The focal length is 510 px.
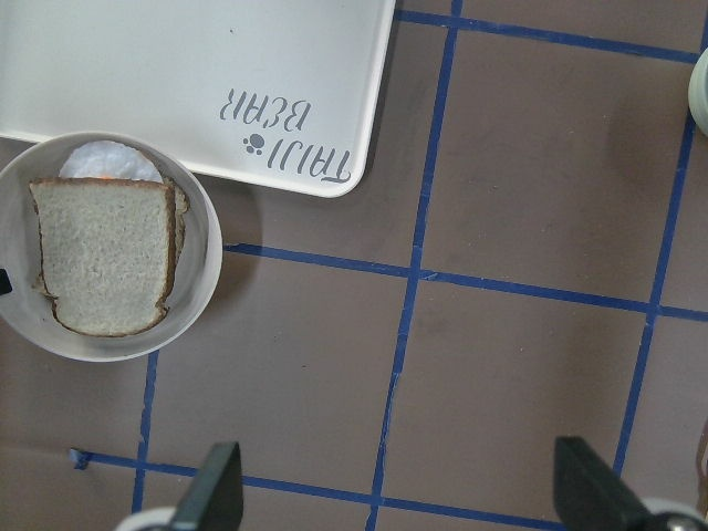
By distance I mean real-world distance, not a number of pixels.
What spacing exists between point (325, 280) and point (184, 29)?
27.3 centimetres

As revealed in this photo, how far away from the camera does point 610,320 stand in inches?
19.82

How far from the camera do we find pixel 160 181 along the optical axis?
419 mm

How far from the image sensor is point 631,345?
506 mm

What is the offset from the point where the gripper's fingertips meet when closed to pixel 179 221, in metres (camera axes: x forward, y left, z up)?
(0.289, 0.169, 0.095)

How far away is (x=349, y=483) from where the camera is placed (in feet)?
1.726

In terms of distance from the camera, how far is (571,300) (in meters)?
0.502

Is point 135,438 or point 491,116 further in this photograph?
point 135,438

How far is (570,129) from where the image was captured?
0.485 meters

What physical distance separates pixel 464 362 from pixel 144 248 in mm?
316

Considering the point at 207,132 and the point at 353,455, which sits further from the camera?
the point at 353,455

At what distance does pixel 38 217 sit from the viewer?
424 millimetres

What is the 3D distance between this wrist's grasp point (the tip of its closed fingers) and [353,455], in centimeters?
38.9

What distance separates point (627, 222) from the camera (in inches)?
19.41

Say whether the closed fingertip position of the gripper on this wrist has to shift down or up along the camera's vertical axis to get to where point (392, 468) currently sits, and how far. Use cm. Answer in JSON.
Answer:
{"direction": "down", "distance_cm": 15.1}

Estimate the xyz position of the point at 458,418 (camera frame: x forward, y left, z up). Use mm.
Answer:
(517, -99, -158)

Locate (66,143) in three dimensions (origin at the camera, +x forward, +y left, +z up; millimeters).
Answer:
(420, 242, 98)

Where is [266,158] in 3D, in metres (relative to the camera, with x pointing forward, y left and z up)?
(0.492, 0.091, 0.100)

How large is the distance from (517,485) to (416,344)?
18.0 centimetres

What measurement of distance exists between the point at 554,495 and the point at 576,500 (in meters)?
0.017

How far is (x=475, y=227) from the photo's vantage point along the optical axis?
0.496m

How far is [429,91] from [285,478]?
16.22 inches

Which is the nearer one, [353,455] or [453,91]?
[453,91]

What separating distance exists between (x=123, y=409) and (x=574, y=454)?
0.496 m

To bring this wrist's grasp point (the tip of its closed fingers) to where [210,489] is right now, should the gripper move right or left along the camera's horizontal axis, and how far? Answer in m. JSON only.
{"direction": "left", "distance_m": 0.046}
